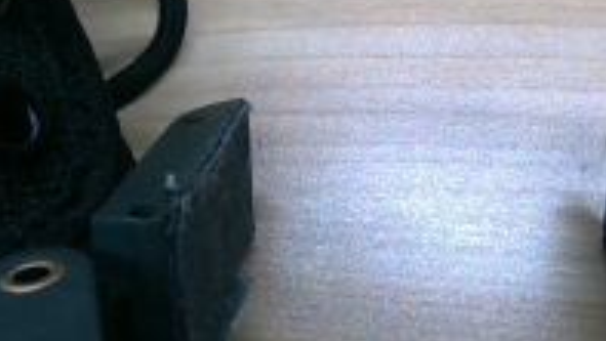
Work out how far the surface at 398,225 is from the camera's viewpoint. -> 114mm
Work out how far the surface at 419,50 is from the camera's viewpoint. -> 128mm
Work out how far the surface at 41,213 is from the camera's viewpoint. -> 82mm
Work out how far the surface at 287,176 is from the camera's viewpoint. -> 120mm
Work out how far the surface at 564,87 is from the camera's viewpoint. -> 122mm
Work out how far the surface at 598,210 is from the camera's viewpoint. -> 112mm
